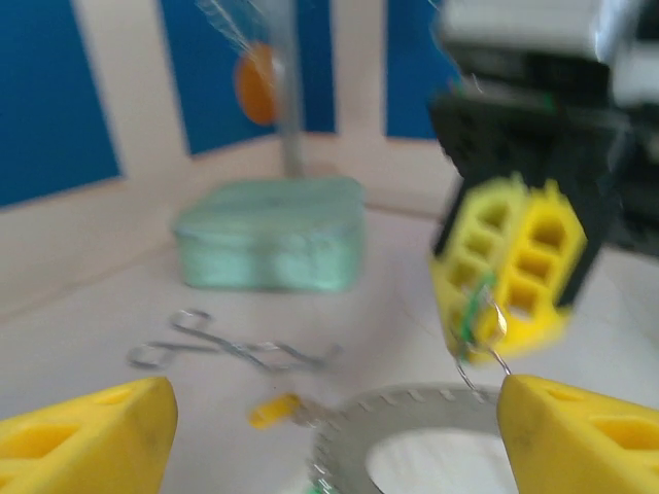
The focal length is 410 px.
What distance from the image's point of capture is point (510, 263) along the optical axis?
0.436 ft

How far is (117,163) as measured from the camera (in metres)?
0.642

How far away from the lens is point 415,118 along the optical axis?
773 millimetres

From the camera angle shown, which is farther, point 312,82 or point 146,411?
point 312,82

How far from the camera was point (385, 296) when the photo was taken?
51.7cm

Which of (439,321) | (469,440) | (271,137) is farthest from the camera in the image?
(271,137)

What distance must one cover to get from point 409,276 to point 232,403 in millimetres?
294

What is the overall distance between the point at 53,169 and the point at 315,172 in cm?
53.4

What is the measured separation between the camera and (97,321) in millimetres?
505

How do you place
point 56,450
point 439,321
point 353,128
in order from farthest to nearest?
1. point 353,128
2. point 439,321
3. point 56,450

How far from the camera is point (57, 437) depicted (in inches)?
2.86

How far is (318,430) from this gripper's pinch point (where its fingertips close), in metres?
0.271

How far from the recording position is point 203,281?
557 mm

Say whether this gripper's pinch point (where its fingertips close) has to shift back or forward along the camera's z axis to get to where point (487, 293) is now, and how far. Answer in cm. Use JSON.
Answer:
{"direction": "forward", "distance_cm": 4.1}

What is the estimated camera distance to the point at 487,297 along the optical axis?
13.5cm

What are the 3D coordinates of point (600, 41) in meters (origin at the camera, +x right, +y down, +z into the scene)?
(0.057, -0.043, 0.084)

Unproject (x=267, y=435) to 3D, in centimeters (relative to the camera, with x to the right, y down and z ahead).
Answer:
(-5.2, 15.8, 33.6)

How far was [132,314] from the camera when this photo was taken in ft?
1.689

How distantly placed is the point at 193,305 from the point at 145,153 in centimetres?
30.7

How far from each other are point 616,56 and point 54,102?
66.0 centimetres

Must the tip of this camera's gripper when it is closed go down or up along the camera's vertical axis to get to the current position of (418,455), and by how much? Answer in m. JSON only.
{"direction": "down", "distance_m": 0.127}

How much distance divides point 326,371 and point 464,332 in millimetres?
286

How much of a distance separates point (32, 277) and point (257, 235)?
0.340 m

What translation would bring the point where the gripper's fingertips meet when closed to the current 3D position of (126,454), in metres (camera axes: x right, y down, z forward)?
(-0.039, 0.004, -0.019)

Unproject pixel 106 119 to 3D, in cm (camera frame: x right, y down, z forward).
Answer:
(-34.2, -19.4, 61.5)

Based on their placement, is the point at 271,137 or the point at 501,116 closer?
the point at 501,116
